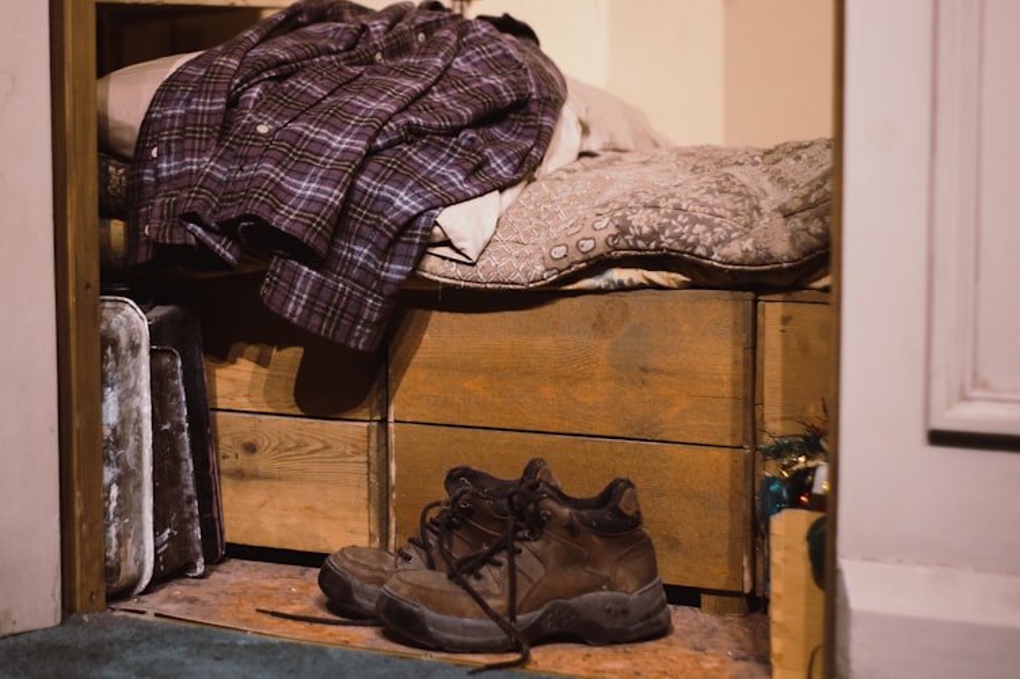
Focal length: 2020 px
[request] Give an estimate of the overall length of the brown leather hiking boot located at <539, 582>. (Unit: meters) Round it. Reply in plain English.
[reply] Approximately 0.3 m.
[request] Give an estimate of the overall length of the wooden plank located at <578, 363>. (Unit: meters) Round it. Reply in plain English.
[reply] Approximately 0.4 m.
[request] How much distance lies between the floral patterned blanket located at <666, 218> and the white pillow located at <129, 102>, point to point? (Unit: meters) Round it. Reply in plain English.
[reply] Roughly 0.6 m.
